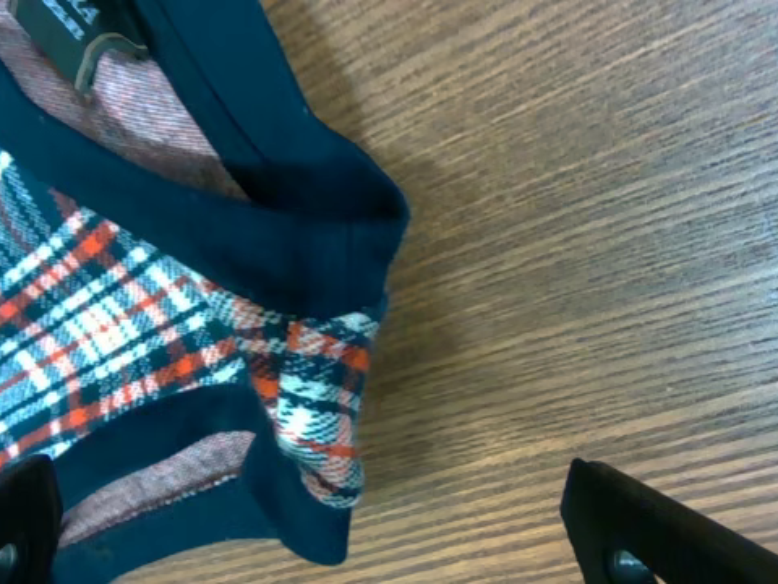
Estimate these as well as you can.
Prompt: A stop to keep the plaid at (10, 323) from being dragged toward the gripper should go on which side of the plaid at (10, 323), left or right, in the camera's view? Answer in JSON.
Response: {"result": "right"}

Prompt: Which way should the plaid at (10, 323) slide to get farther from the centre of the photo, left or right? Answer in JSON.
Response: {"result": "left"}

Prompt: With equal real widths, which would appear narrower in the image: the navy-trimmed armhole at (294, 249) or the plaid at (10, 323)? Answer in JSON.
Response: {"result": "the plaid"}

